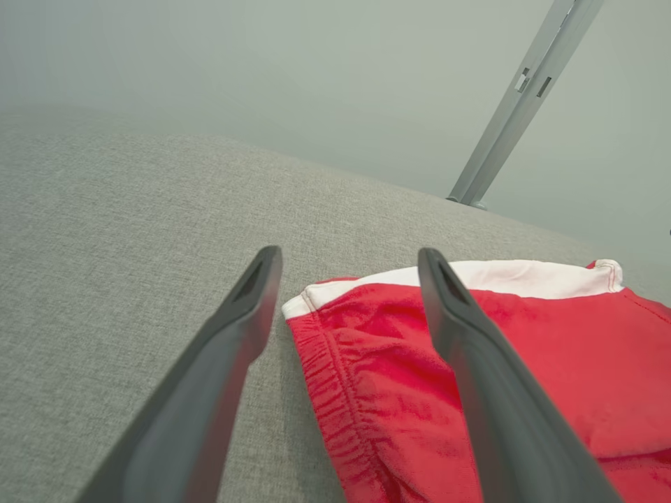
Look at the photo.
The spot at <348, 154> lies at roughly 66.7 centimetres from the camera.
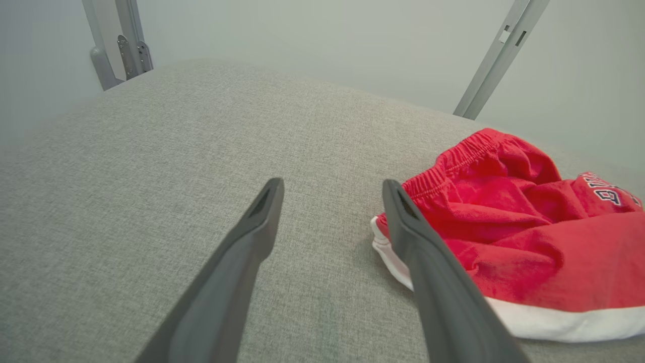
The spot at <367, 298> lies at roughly 15.7 centimetres from the camera.
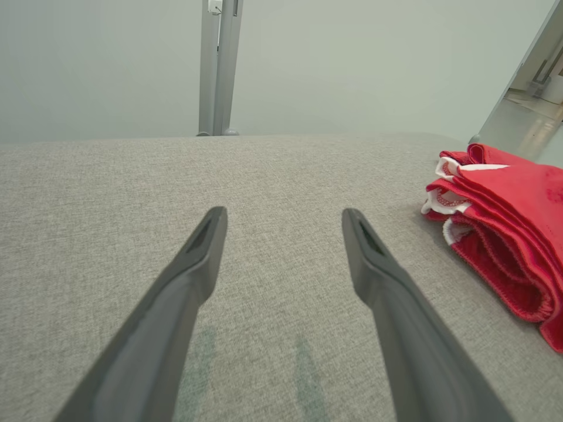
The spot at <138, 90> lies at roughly 51.0 centimetres from the camera.
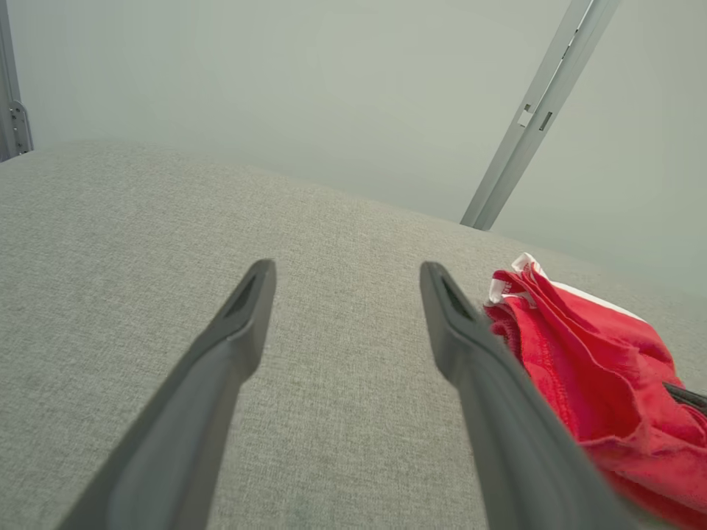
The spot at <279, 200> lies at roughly 37.2 centimetres from the camera.
